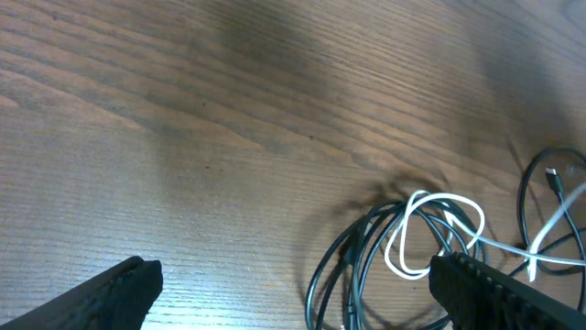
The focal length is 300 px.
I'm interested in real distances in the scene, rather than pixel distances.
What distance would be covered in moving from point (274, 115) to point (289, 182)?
0.056 metres

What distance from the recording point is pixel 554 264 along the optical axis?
1.157 ft

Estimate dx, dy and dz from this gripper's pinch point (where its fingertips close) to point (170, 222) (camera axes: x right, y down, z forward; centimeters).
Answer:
(-8.8, 0.7, 11.6)

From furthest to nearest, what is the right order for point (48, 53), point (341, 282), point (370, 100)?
point (370, 100) → point (341, 282) → point (48, 53)

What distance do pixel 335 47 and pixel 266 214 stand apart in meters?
0.160

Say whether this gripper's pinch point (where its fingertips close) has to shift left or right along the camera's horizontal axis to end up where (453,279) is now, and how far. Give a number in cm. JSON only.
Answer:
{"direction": "right", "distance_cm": 4.7}

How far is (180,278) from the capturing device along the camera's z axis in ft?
0.696

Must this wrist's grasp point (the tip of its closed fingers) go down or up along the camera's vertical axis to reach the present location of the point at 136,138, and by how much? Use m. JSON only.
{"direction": "up", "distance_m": 0.052}

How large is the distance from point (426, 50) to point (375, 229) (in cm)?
19.0

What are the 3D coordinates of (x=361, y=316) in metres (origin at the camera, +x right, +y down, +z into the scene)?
(0.053, 0.122, 0.238)

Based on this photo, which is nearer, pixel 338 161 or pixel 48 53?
pixel 48 53

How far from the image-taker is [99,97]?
0.201m

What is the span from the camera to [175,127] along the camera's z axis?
0.709 ft

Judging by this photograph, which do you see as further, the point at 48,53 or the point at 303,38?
the point at 303,38

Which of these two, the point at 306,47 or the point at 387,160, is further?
the point at 387,160

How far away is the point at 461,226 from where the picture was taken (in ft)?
0.962

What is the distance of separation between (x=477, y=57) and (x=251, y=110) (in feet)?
0.880

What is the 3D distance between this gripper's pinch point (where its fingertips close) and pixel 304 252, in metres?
0.155

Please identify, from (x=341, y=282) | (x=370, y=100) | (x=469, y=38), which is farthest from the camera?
(x=469, y=38)

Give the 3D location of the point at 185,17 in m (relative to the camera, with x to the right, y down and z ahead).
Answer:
(-0.083, -0.112, 0.223)

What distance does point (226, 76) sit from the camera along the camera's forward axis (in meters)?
0.231

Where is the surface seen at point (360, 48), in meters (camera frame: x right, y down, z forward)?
(0.060, -0.109, 0.276)

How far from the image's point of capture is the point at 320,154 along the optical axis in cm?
25.5

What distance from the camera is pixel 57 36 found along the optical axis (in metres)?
0.194

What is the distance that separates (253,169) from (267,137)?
2.8cm

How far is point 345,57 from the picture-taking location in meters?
0.270

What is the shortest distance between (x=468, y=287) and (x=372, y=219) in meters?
0.186
